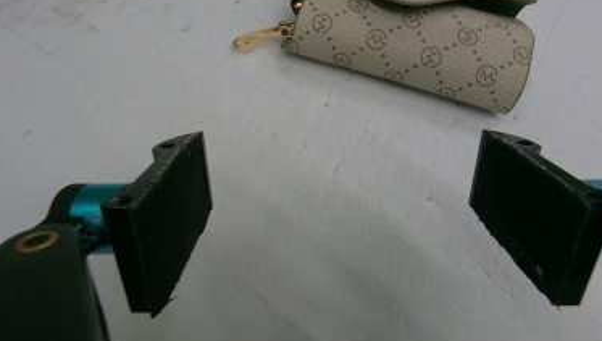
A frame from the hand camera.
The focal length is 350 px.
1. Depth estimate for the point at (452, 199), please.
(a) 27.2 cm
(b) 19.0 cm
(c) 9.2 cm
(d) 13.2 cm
d
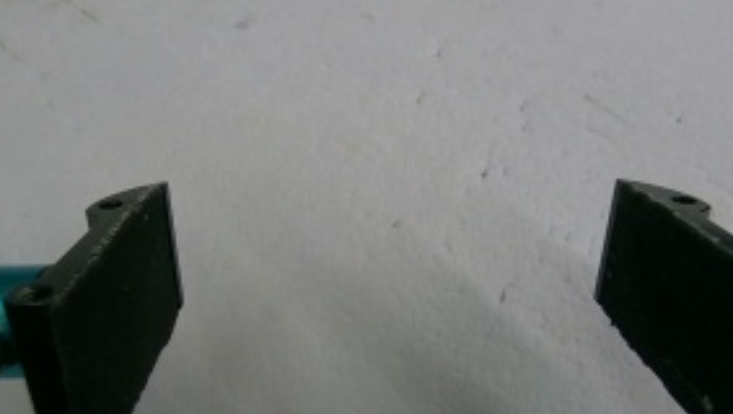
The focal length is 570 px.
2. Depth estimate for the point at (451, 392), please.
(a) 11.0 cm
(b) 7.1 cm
a
